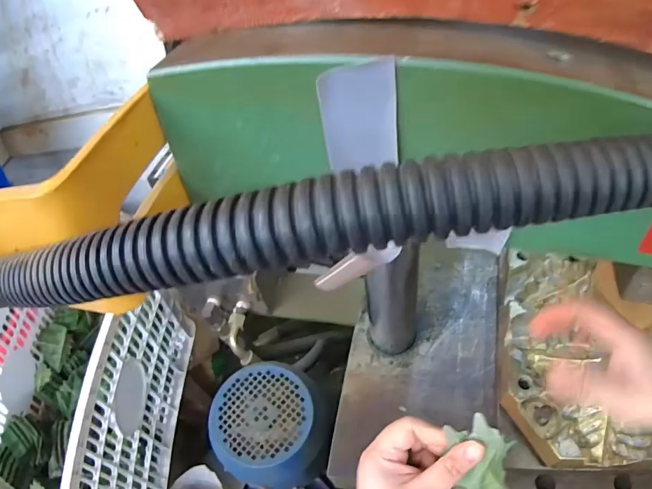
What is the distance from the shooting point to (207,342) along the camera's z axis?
1.013 meters

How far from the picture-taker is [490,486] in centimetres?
27.2

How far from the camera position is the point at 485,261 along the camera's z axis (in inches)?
20.39

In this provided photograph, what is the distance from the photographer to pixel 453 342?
44.5 centimetres

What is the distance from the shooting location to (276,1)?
0.348ft

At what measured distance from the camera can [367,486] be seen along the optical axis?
0.269 m

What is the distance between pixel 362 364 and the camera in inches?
17.45

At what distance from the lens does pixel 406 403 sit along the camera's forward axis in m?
0.406
